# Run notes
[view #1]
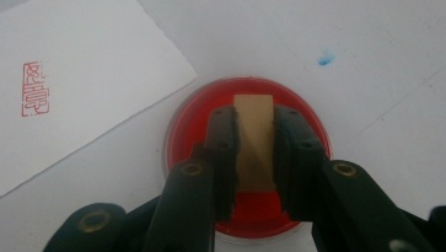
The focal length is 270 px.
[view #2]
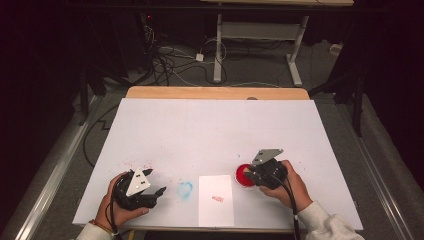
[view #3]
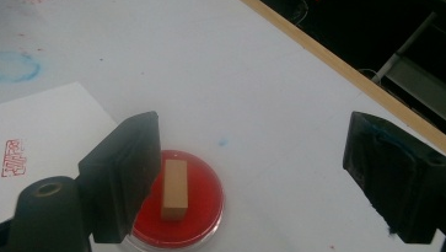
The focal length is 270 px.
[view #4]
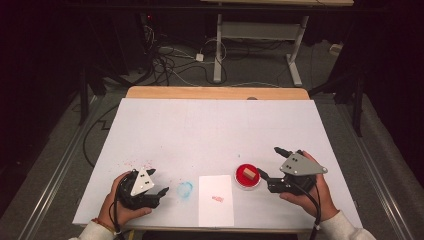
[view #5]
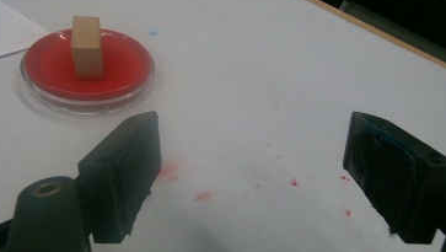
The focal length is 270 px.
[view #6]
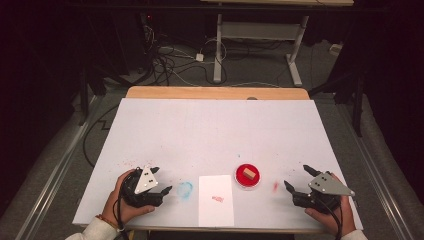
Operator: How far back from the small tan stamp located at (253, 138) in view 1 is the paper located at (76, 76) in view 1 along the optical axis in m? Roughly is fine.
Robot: 0.05
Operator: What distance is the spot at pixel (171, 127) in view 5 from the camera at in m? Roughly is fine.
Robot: 0.18
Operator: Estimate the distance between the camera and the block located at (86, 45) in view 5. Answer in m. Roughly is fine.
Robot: 0.15
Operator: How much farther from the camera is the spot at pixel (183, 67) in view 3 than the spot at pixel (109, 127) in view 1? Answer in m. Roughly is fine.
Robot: 0.18
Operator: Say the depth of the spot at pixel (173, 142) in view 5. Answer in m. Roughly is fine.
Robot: 0.17
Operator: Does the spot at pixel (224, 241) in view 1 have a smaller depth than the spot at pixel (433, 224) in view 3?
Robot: No.
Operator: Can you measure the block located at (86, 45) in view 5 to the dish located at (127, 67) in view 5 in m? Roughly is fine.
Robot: 0.03
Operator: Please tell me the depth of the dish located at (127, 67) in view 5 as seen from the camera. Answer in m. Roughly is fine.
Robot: 0.18
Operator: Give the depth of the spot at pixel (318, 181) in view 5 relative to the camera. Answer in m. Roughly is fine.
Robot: 0.18
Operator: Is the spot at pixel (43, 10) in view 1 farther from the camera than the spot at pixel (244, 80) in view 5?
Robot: No.
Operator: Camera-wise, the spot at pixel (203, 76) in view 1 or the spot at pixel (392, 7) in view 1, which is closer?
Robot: spot at pixel (203, 76) in view 1
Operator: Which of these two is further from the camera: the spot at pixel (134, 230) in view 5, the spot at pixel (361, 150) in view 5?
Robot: spot at pixel (134, 230) in view 5
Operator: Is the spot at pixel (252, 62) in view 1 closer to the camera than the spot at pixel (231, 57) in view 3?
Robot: Yes.
